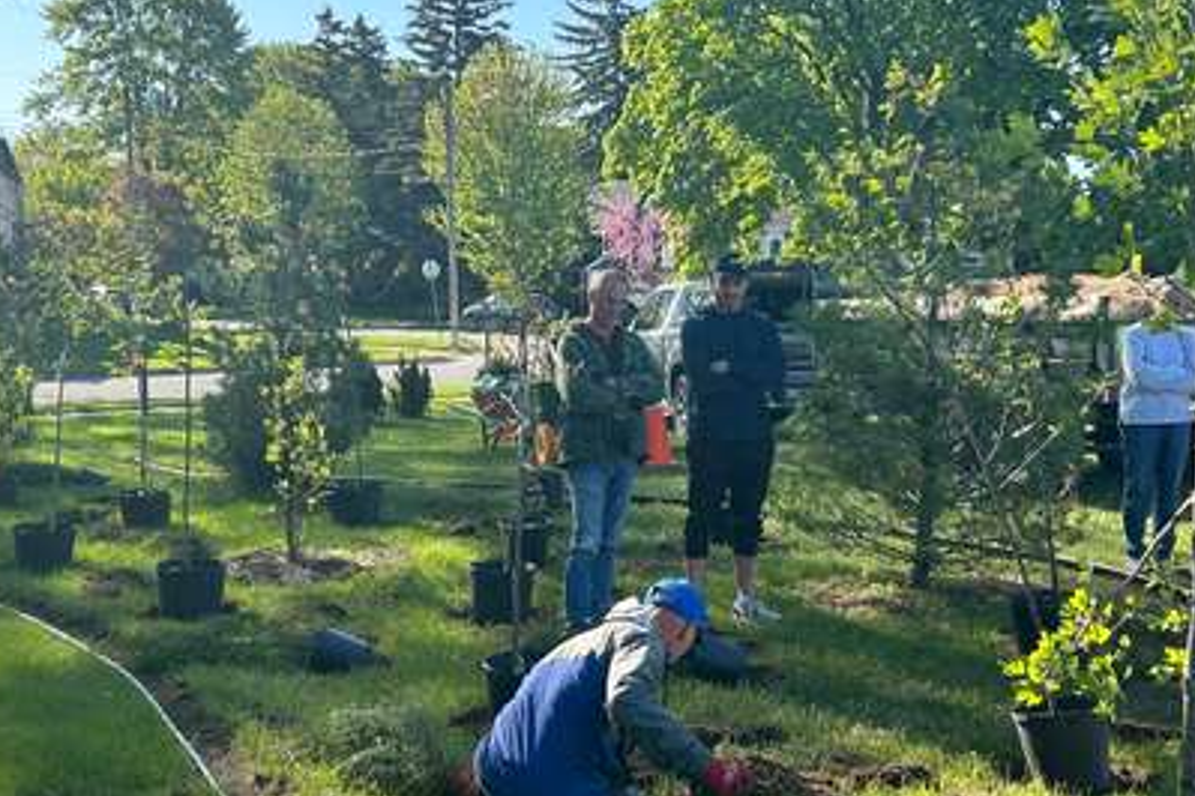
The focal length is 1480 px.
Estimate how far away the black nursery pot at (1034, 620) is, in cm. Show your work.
Edges: (1024, 588), (1024, 654)
Actual span ≈ 29.9 cm
Span in the image = 654 − 588 = 66 px
Depth = focal length × actual span / span in the image = 1480 × 29.9 / 66 = 670.5 cm
